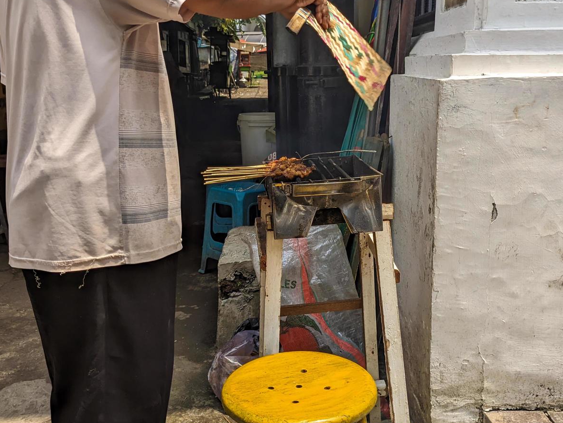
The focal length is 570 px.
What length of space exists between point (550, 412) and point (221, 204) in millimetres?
3416

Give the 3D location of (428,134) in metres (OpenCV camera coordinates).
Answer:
(0.69, -0.36, 2.68)

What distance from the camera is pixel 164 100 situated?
2025mm

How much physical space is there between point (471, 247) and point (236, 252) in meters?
1.98

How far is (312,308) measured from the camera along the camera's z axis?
2913 millimetres

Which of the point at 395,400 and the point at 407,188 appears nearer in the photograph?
the point at 395,400

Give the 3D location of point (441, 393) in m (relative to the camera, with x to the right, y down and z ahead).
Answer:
(0.79, 0.89, 2.80)

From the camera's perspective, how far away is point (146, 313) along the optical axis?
6.68 ft

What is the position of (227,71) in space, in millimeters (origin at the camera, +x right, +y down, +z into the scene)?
(-2295, -5982, 24363)

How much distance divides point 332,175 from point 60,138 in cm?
132

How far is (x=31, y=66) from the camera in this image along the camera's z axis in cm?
181

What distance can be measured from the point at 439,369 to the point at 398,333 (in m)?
0.37

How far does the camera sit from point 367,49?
254 centimetres

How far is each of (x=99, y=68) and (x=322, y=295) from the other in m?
2.30

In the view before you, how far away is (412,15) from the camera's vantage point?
146 inches

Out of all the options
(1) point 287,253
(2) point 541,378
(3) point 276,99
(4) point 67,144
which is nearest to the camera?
(4) point 67,144

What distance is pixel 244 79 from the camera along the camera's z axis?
115ft

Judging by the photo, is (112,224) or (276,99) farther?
(276,99)

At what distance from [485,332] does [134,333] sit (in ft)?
5.46

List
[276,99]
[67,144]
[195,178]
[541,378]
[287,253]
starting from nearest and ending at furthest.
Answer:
[67,144]
[541,378]
[287,253]
[276,99]
[195,178]

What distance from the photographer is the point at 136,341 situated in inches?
79.7

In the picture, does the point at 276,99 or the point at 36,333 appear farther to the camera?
the point at 276,99

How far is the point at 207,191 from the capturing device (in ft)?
18.2
